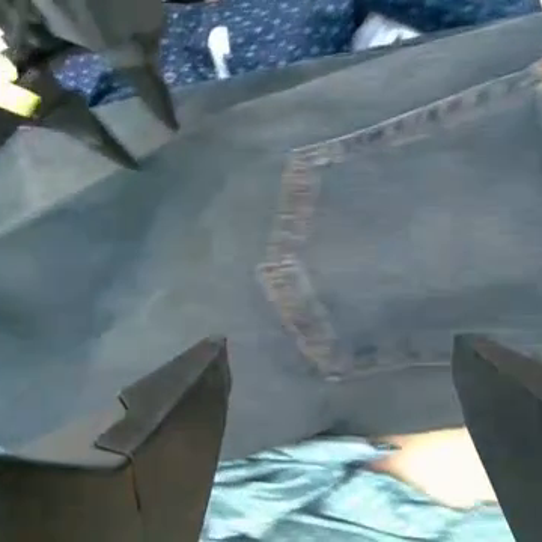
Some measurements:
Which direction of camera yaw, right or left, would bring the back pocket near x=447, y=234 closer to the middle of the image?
right
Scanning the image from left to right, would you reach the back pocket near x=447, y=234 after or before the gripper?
after
